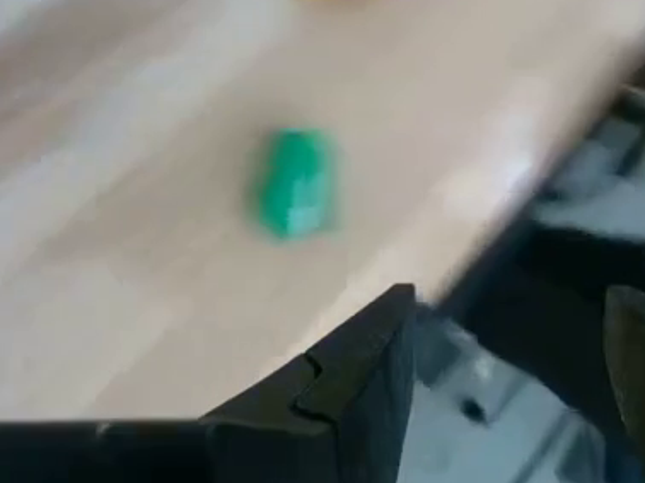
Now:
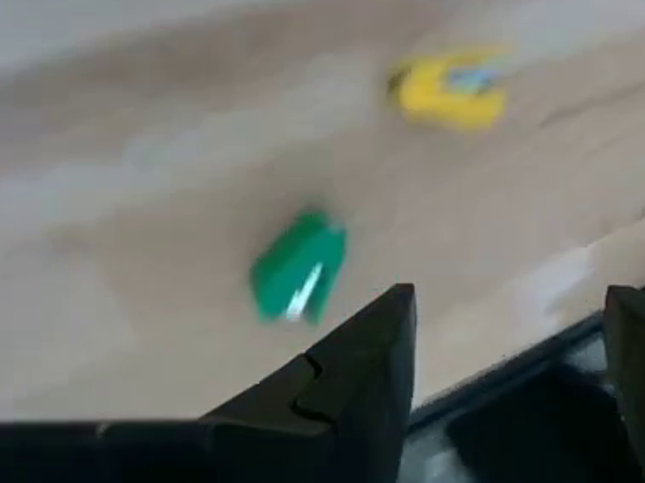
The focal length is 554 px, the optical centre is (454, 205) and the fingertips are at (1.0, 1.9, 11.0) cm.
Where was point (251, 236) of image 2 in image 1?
[237, 171]
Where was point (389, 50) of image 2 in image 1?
out of view
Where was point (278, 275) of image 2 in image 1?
[277, 195]
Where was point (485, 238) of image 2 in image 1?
[446, 96]
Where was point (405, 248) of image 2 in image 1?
[385, 128]
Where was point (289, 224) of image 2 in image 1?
[270, 142]
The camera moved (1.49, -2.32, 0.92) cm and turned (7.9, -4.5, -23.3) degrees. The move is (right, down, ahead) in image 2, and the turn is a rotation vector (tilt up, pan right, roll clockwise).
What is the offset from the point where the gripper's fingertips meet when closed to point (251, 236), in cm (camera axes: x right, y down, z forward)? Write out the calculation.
Match in image 1: (237, 171)
Lens distortion: small
Corrected for the turn = (237, 171) rotated by (-7.9, 4.5, 23.3) degrees = (301, 174)
Disparity in y = 174 - 236 = -62 px
Pixels from centre = 174 - 205 = -31 px
Depth = (focal length * move down - pixels from centre * move ahead) / disparity = (554 * (-2.32) - (-31) * 0.92) / (-62) = (-1285.28 - (-28.52)) / (-62) = -1256.76 / (-62) = 20.3 cm
Right of the camera = (x - centre x) * depth / focal length = (251 - 454) * 20.3 / 554 = -7.4 cm
Down from the camera = (y - centre y) * depth / focal length = (236 - 205) * 20.3 / 554 = 1.1 cm
From the fingertips = (right, down, depth) - fingertips = (-7.4, 1.1, 20.3) - (1.0, 1.9, 11.0) = (-8.4, -0.8, 9.3) cm
Would the fingertips close on that exact spot? no
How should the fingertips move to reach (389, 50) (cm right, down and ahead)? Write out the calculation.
Match in image 1: out of view, so can't triangulate
Depth ≈ 19.1 cm
Right of the camera = (x - centre x) * depth / focal length = (389 - 454) * 19.1 / 554 = -2.2 cm
Down from the camera = (y - centre y) * depth / focal length = (50 - 205) * 19.1 / 554 = -5.3 cm
From the fingertips = (right, down, depth) - fingertips = (-2.2, -5.3, 19.1) - (1.0, 1.9, 11.0) = (-3.2, -7.2, 8.1) cm
Would the fingertips close on that exact spot? no
